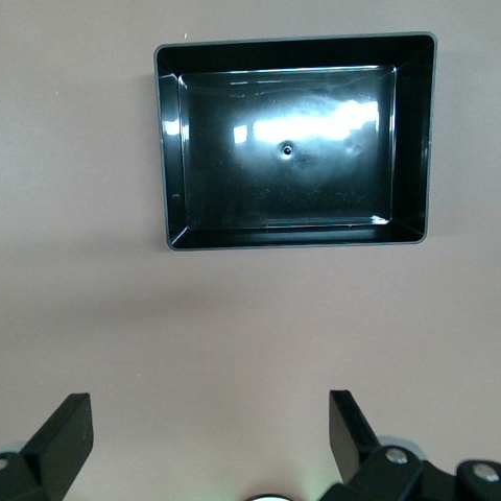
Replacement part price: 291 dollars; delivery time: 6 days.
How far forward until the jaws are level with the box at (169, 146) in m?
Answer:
0.401
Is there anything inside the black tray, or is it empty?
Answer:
The black tray is empty.
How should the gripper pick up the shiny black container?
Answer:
Grip it gently by the rim.
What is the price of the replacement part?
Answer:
The replacement part costs 291 dollars.
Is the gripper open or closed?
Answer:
The gripper is open, with its two fingers spread apart.
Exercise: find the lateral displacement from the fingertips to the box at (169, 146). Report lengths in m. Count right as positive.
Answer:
-0.077
